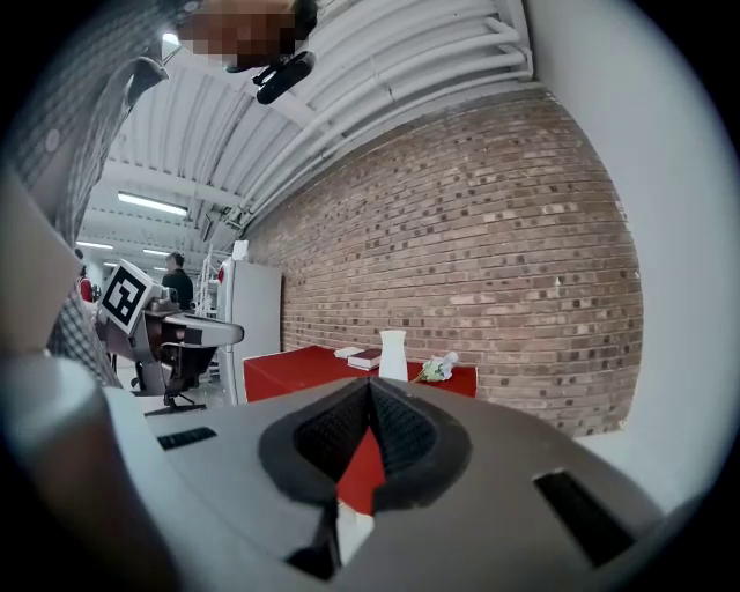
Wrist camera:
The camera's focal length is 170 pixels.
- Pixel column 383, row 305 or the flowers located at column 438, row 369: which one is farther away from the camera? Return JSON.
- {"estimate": "pixel column 383, row 305"}
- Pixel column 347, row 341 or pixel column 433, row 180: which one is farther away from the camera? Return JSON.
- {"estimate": "pixel column 347, row 341"}
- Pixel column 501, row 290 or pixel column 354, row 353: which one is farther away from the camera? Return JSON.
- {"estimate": "pixel column 354, row 353"}
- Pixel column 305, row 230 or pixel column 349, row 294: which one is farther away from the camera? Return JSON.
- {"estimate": "pixel column 305, row 230"}
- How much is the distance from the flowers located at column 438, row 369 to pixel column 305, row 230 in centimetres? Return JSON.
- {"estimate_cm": 163.2}
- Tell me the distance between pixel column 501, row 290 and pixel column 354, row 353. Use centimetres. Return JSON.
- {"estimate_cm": 87.8}
